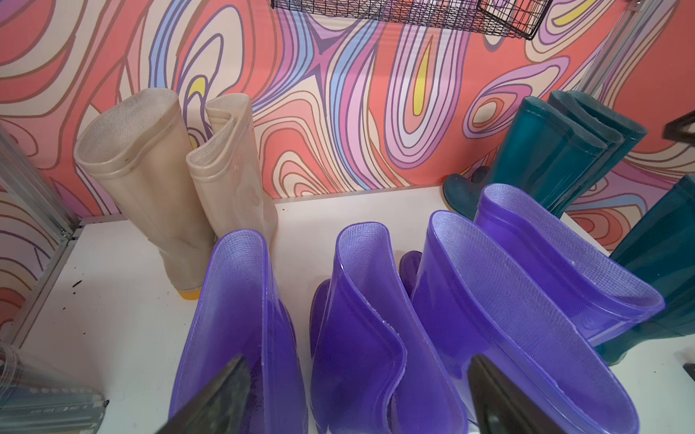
Relative to the camera, pixel (246, 396) sits at a depth of 9.4 centimetres.
Between pixel (217, 359) and pixel (104, 56), the one that lies farther from the camera is pixel (104, 56).
Of pixel (185, 418) and pixel (535, 399), the shallower in depth is pixel (185, 418).
From where the picture was taken, pixel (87, 371) is about 36.9 centimetres away.
From the lens, pixel (466, 185) is about 67.6 centimetres away.
Between pixel (246, 396) and pixel (535, 399), the distance is 15.8 centimetres.
